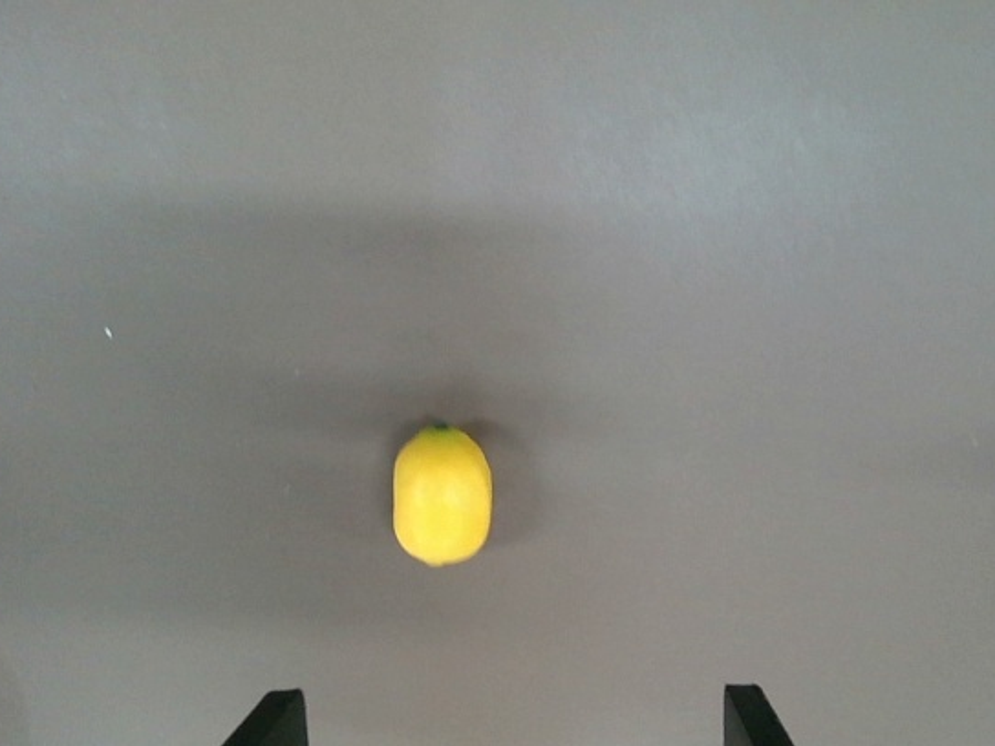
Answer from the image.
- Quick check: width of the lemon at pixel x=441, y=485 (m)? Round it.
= 0.06
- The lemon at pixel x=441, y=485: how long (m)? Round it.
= 0.09
